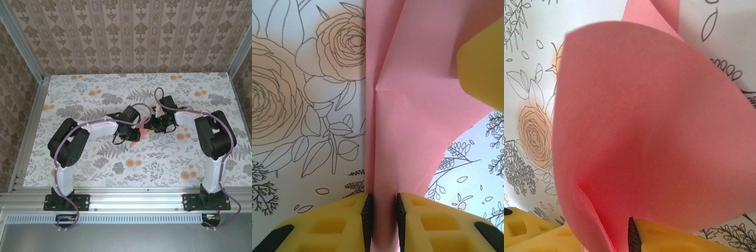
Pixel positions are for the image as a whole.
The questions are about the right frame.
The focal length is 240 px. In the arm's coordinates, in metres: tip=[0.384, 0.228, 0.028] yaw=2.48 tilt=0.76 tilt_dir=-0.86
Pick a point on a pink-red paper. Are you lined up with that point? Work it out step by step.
Pink-red paper: pixel (655, 132)
Spot straight below the gripper: (611, 230)
Offset right in the image ≈ 0.014 m
Offset up in the image ≈ 0.040 m
Image right, in the arm's axes = (cos(yaw), sin(yaw)) = (cos(2.48), sin(2.48)) = (-0.789, 0.614)
Image up, in the arm's axes = (-sin(yaw), cos(yaw)) = (-0.614, -0.789)
Move = offset right * image right + offset up * image up = 0.014 * (-0.789, 0.614) + 0.040 * (-0.614, -0.789) = (-0.036, -0.023) m
Target = tip + move = (0.384, 0.228) + (-0.036, -0.023) = (0.348, 0.205) m
Length of the move = sqrt((-0.036)^2 + (-0.023)^2) = 0.043 m
Lined up (within 0.02 m)? 0.043 >= 0.02, so no
